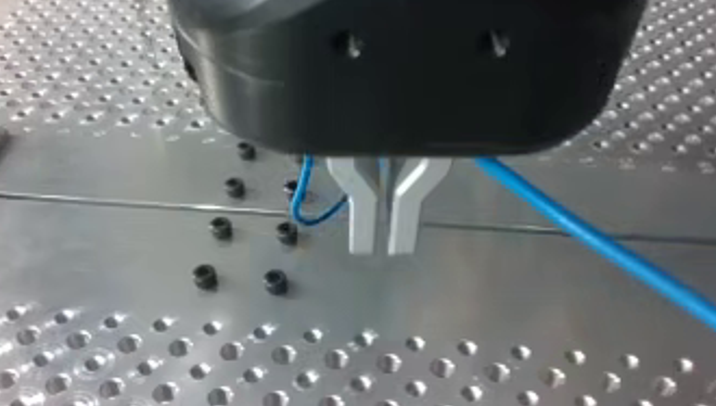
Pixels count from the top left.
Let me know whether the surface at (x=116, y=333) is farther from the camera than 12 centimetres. Yes.
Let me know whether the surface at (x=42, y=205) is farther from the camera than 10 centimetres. Yes.
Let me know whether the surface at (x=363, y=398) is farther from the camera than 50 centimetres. No.
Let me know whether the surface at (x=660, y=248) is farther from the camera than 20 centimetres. Yes.
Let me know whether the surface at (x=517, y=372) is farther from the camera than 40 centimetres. No.
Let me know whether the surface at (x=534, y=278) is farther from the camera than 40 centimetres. No.
